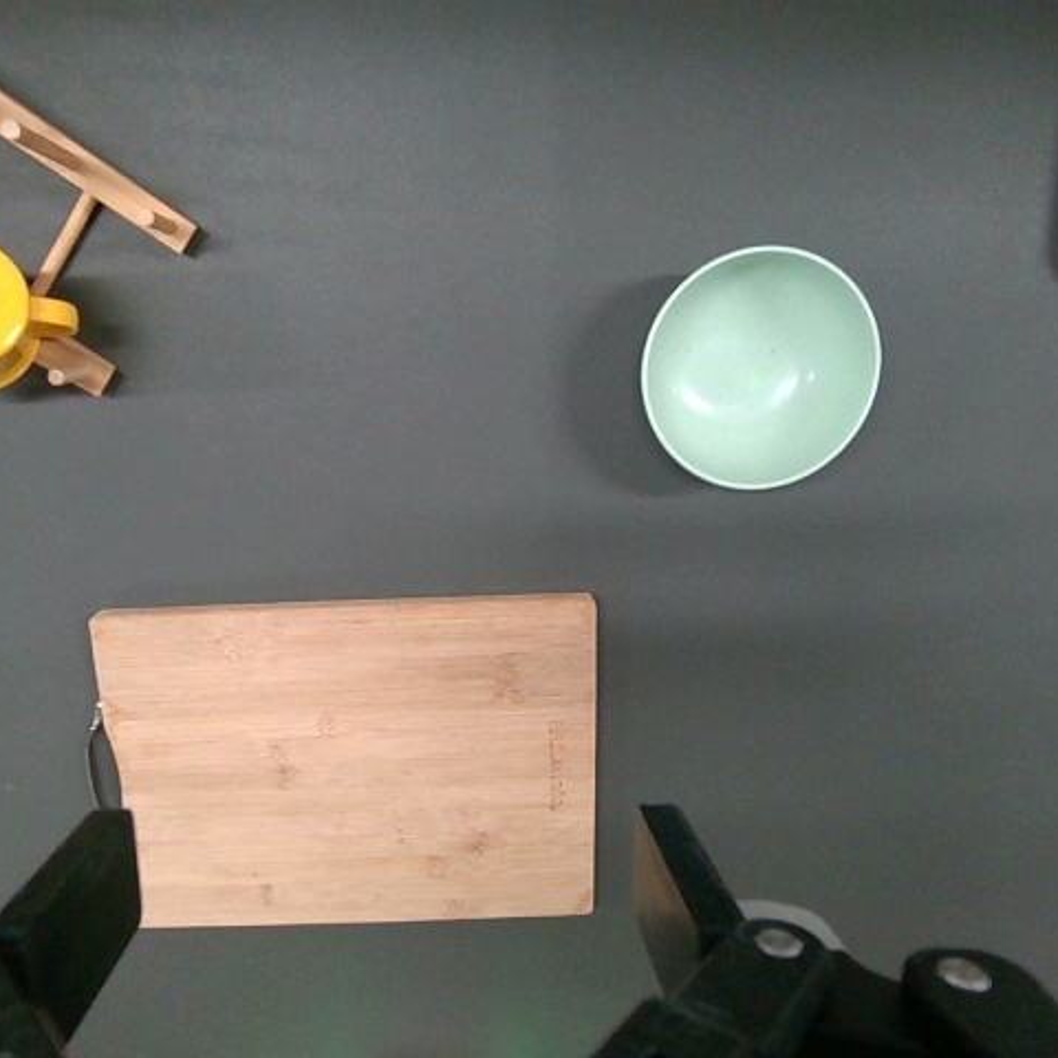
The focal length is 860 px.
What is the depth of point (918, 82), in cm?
49.2
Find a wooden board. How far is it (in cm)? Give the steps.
Location: (336, 761)
Opposite edges: (120, 769), (593, 753)
Size in the image = sqrt((593 - 120)^2 + (769 - 753)^2) = 473 px
Physical size ≈ 32.4 cm
Depth = focal length * physical size / size in the image = 860 * 32.4 / 473 = 58.9 cm
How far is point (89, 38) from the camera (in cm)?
48.5
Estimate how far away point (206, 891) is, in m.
0.61
